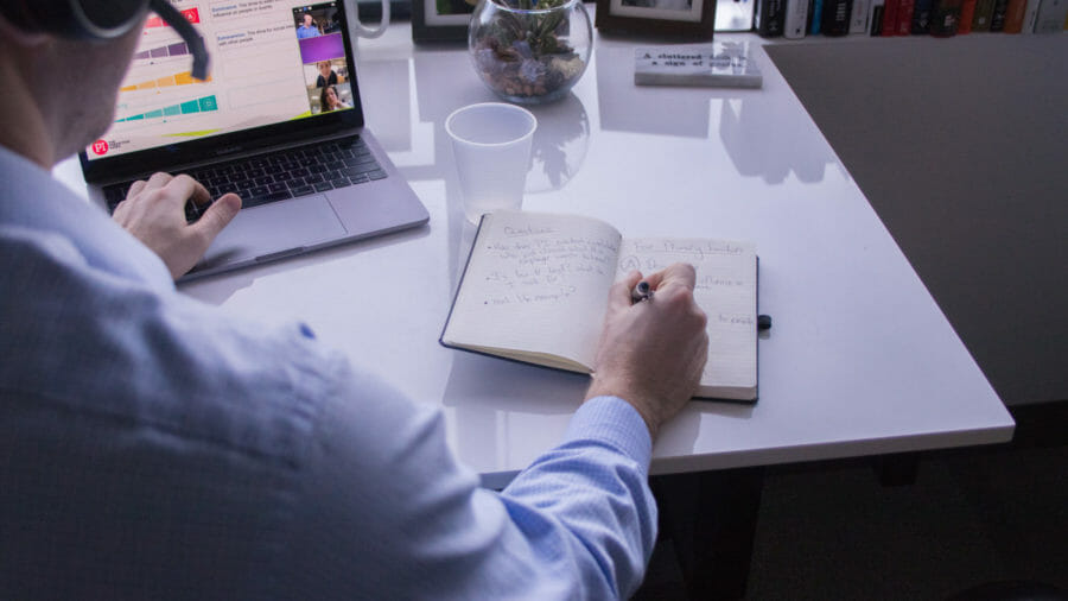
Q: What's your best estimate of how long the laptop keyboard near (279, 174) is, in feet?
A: 0.9 feet.
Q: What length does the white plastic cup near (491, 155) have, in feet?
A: 0.3 feet.
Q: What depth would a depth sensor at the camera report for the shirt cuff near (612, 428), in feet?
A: 3.6 feet.
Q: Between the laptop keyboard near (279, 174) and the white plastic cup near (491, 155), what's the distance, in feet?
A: 0.8 feet.
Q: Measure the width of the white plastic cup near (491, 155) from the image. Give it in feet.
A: 0.2 feet.
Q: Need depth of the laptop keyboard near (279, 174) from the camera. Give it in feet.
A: 4.7 feet.
